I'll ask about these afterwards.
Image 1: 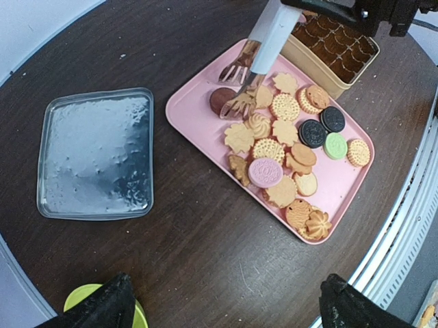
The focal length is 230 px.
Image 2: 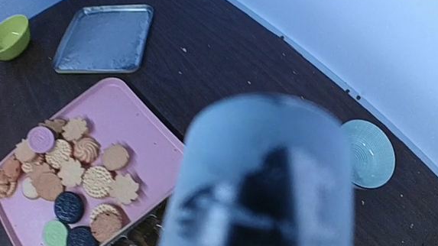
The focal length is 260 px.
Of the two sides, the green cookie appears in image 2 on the left.
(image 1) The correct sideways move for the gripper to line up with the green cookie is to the right.
